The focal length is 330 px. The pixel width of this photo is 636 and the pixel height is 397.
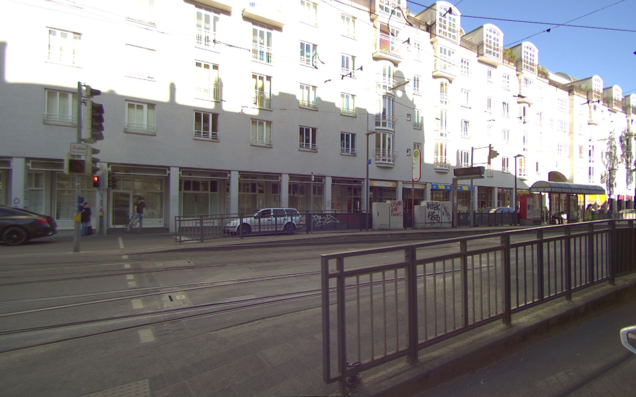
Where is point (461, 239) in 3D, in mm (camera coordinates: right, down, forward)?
(5704, 1508, 13149)

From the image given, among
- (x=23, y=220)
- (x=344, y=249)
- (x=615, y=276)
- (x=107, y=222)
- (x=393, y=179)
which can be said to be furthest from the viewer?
(x=393, y=179)

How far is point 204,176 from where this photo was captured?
21.5m

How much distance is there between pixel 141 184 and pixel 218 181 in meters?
4.55

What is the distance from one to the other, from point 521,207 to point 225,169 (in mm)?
20012

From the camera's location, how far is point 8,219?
11538 millimetres

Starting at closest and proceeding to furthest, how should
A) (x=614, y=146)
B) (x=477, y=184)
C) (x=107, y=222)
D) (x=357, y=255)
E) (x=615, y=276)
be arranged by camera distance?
(x=615, y=276) < (x=357, y=255) < (x=107, y=222) < (x=477, y=184) < (x=614, y=146)

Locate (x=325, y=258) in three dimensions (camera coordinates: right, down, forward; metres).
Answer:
(0.15, 1.51, 8.87)

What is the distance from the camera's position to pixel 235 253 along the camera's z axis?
9743 millimetres

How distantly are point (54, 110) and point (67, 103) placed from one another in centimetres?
59

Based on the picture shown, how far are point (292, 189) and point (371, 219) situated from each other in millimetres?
11401

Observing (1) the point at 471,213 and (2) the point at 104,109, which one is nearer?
(2) the point at 104,109

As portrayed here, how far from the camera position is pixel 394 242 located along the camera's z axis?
39.6 feet

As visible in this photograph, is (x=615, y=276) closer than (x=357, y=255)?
Yes

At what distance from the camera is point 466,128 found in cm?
3096

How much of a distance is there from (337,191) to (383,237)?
1383cm

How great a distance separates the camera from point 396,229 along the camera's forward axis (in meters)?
13.9

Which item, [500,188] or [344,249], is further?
[500,188]

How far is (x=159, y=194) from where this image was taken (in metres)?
20.4

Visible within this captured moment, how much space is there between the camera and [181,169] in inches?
819

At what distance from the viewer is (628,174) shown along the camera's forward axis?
166 feet

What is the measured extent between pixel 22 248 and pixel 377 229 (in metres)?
13.0

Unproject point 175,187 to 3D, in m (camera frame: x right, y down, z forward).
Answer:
(-7.90, -0.69, 17.81)
